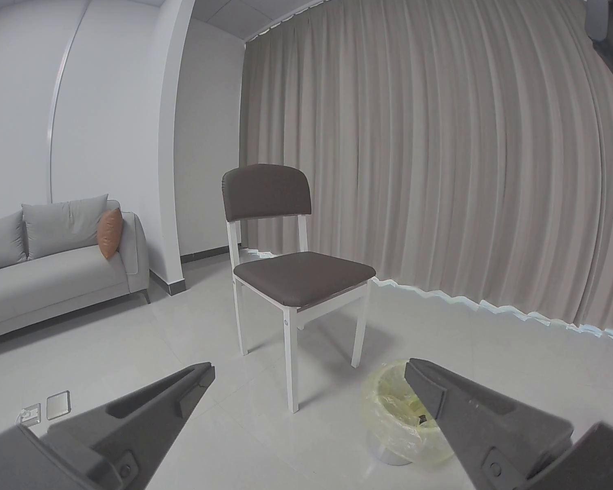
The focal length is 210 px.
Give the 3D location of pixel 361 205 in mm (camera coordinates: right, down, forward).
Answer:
(465, -338, 1760)

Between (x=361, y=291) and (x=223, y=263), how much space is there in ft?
5.934

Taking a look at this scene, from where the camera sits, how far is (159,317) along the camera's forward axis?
109.7cm

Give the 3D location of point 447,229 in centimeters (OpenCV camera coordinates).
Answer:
(103.9, -12.9, 139.7)

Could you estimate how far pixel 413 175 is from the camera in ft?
4.797

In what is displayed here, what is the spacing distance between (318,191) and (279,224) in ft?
1.941

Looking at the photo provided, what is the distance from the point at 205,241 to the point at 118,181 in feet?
3.805

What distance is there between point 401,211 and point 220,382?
1623 millimetres

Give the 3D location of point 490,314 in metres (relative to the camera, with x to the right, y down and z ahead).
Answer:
(1.289, 0.456, 1.142)

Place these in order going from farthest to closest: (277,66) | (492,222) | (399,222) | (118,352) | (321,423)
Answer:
(277,66), (399,222), (492,222), (118,352), (321,423)

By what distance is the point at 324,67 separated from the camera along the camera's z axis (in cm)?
167.9

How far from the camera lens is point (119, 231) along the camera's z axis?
1015 mm

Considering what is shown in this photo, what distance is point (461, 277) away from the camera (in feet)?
4.383

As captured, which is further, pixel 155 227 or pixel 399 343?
pixel 155 227

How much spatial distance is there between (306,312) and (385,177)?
1.409 m

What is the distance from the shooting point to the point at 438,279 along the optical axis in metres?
1.473

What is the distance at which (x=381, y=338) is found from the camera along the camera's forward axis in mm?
998

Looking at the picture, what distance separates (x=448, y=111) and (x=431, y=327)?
4.910ft

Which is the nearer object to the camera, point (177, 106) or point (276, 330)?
point (276, 330)

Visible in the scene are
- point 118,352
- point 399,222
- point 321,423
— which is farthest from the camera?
point 399,222

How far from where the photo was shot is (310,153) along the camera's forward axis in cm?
198.0

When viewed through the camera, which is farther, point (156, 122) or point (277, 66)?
point (277, 66)

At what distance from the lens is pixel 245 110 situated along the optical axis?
7.787ft
